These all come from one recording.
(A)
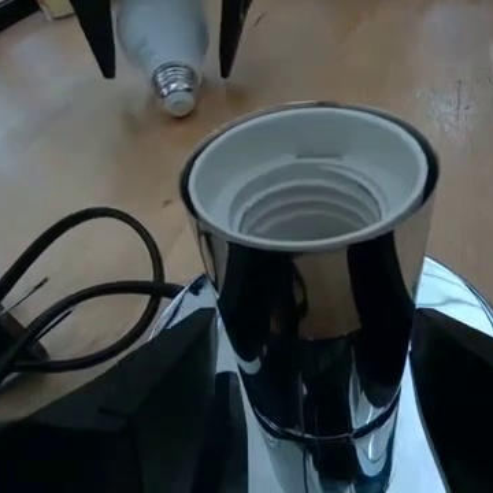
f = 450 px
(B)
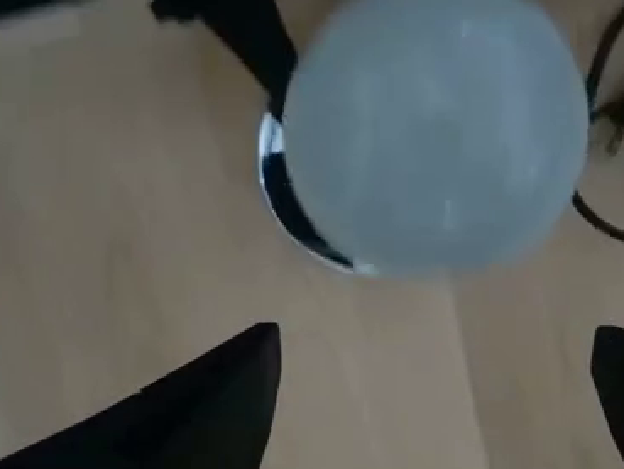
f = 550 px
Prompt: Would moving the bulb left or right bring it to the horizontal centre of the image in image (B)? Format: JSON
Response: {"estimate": "left"}

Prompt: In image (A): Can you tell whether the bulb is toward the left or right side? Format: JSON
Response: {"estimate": "left"}

